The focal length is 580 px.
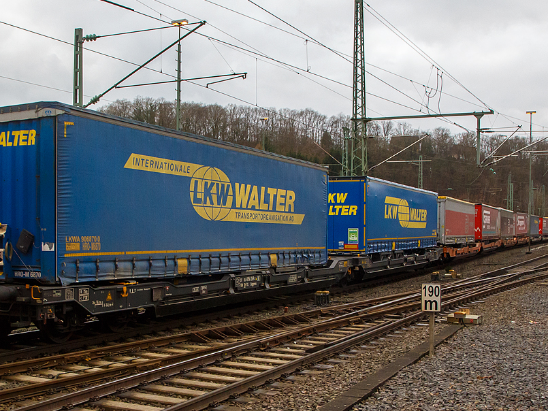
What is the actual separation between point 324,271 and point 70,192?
936 cm

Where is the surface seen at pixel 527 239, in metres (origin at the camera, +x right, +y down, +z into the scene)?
(22.73, 3.08, 51.00)

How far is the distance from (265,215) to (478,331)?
215 inches

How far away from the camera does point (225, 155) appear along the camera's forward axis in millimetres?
12423

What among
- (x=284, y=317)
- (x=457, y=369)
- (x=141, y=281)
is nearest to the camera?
(x=457, y=369)

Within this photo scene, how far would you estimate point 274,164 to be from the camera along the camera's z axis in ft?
46.9

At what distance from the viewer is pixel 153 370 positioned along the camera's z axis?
292 inches

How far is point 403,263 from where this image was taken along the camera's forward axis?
74.6 ft

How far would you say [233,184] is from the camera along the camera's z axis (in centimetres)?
1265

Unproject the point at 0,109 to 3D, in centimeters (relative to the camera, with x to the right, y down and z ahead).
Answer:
(-428, -149, 927)

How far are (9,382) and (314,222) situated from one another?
10.4 m

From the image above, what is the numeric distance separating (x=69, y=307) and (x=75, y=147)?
248cm

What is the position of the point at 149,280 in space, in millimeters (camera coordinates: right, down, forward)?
(-2236, 1345, 10515)

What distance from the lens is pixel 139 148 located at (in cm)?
1017

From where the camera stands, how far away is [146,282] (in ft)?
34.0

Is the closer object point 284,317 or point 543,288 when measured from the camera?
point 284,317

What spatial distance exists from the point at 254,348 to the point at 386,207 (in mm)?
12706

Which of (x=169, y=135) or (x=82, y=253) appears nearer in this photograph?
(x=82, y=253)

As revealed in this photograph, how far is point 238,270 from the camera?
12889 mm

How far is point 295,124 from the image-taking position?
5188 cm

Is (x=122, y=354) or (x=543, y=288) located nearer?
(x=122, y=354)

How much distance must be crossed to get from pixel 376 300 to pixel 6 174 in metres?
9.96

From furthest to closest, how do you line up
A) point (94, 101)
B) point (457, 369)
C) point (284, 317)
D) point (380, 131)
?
point (380, 131)
point (94, 101)
point (284, 317)
point (457, 369)
